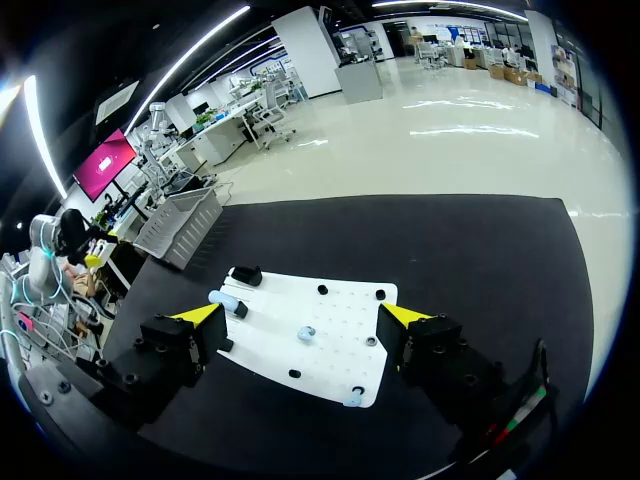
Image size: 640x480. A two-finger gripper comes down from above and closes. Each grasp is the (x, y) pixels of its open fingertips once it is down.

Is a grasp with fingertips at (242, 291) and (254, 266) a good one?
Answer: Yes

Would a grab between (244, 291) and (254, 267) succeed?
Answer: Yes

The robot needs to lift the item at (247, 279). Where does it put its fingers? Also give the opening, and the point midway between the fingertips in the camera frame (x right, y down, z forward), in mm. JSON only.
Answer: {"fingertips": [[243, 291], [252, 266]], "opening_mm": 50, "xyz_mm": [-103, 77, 346]}

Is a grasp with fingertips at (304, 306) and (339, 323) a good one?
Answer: No

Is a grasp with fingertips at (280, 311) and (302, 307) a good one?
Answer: No

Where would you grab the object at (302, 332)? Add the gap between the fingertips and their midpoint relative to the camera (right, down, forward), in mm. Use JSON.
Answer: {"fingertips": [[291, 333], [330, 336]], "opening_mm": 53, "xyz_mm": [3, 128, 244]}

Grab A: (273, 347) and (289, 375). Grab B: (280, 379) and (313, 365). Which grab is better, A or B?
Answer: B

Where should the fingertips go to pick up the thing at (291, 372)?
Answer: [[295, 386], [297, 363]]

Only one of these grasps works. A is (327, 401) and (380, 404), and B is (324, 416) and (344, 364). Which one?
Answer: A

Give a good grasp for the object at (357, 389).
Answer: [[348, 420], [360, 371]]

